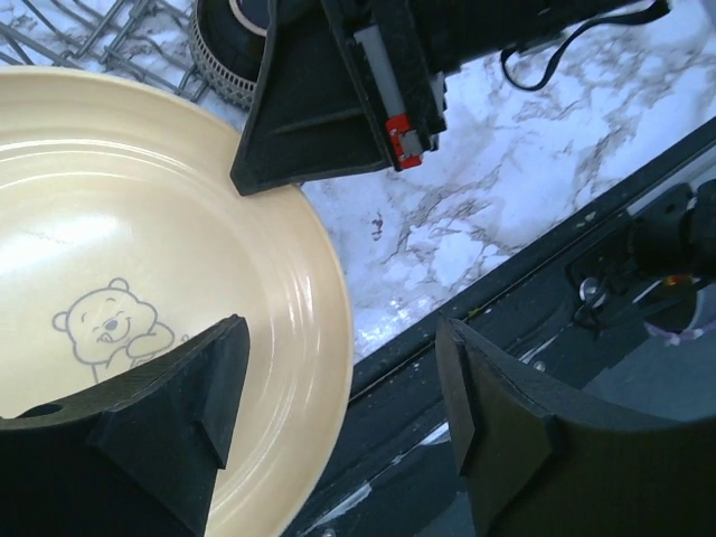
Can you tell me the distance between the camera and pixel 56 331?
0.612 ft

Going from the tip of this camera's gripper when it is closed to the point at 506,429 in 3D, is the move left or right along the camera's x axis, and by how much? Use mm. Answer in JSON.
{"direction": "right", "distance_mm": 35}

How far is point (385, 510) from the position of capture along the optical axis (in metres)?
0.36

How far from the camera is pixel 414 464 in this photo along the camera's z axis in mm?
377

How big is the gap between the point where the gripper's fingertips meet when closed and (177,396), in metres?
0.07

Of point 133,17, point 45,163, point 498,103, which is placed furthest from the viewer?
point 498,103

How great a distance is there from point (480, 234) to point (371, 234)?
0.11 meters

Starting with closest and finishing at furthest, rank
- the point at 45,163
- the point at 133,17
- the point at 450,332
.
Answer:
the point at 450,332 → the point at 45,163 → the point at 133,17

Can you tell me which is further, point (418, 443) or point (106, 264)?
point (418, 443)

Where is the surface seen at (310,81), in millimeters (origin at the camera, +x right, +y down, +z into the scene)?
(-19, -73, 164)

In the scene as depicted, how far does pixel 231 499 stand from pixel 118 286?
10.7 centimetres

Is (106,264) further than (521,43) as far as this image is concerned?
Yes

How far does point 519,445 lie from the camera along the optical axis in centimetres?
7.9

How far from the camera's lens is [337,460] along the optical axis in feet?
1.19

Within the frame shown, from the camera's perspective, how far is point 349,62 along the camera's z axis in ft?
0.47

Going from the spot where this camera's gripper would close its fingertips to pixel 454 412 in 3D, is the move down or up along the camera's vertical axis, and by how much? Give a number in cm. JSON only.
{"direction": "down", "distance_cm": 2.2}

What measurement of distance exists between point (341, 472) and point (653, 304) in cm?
37.5

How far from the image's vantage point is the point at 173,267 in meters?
0.21

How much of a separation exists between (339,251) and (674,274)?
334 millimetres

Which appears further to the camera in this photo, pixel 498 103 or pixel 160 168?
pixel 498 103

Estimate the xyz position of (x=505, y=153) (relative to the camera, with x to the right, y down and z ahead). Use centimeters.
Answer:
(14.2, -11.9, 43.4)

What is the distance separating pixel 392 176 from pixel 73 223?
0.870ft

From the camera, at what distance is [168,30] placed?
34.9cm

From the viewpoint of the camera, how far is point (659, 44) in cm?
50.9

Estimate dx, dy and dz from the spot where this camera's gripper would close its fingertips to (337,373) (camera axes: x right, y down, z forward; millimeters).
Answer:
(-4, 27, 53)

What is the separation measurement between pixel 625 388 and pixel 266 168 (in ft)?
1.43

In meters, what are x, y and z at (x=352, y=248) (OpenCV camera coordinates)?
(-0.008, -0.022, 0.380)
